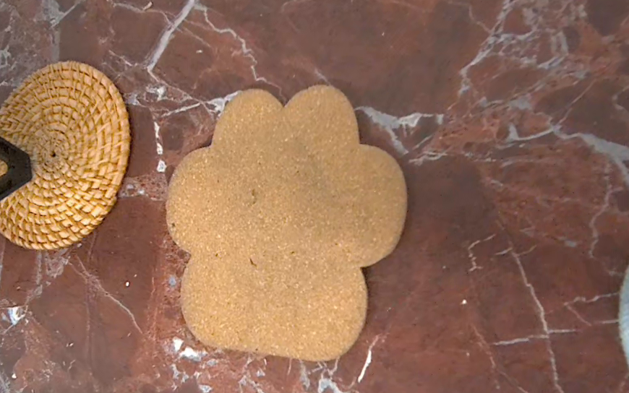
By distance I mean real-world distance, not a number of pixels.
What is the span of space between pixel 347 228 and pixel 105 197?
0.438 feet

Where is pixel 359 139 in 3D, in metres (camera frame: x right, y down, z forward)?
(0.019, -0.024, 0.238)

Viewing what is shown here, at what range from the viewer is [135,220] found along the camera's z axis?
25.6 cm

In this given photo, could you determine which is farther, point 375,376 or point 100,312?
point 100,312

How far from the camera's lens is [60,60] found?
29.2 cm

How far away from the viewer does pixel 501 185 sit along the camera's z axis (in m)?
0.219

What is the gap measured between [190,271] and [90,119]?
4.23 inches

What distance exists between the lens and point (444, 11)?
243mm

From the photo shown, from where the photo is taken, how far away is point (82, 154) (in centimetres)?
26.6

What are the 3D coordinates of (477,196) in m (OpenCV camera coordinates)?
(0.067, 0.001, 0.220)

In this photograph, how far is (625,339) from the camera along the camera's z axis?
0.629 ft

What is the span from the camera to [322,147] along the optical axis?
0.769 feet

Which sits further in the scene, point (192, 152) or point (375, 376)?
point (192, 152)

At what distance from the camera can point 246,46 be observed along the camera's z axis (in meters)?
0.263

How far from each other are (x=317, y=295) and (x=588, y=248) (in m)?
0.108

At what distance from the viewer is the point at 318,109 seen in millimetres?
239

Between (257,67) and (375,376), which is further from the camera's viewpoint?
(257,67)

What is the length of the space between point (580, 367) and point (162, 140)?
0.215 meters

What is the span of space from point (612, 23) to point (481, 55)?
1.92 inches

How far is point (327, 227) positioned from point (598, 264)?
0.107 metres

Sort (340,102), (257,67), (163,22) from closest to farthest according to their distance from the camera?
(340,102) < (257,67) < (163,22)

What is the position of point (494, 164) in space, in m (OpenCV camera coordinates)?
(0.074, -0.011, 0.222)

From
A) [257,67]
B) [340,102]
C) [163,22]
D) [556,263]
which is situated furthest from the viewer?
[163,22]
